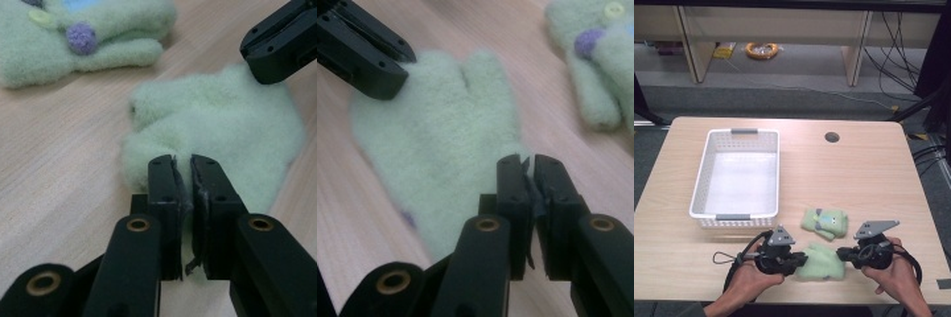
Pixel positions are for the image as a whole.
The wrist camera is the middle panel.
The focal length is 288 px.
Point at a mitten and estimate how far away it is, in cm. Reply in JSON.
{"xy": [439, 132], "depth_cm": 13.6}
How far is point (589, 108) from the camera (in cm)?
13.8
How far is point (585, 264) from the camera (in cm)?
6.4
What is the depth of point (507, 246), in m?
0.061
